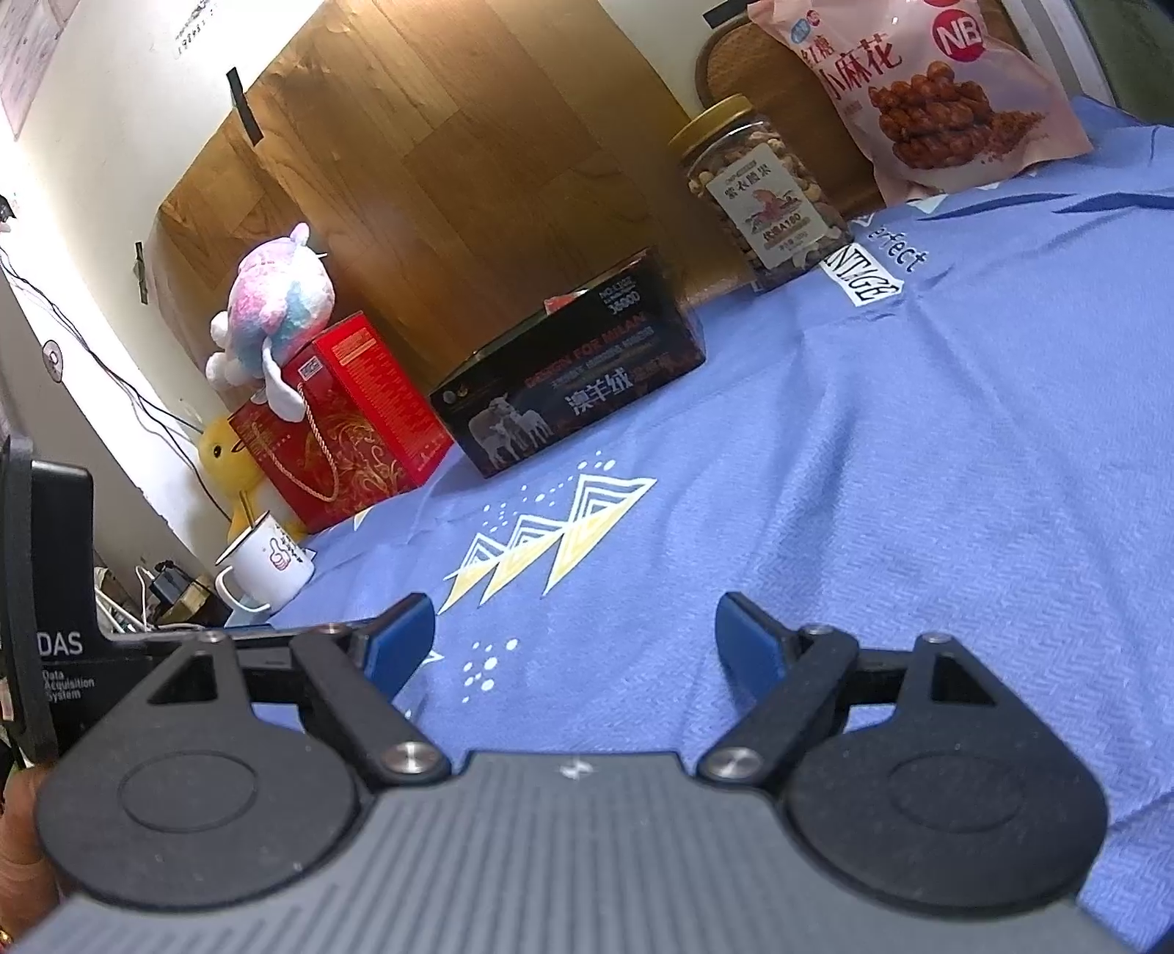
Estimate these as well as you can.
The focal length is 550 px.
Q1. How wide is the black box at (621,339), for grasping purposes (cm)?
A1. 7.8 cm

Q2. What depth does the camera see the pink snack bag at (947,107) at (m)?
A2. 0.236 m

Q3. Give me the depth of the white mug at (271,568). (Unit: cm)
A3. 49.1 cm

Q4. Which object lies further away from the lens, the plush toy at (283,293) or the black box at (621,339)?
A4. The plush toy

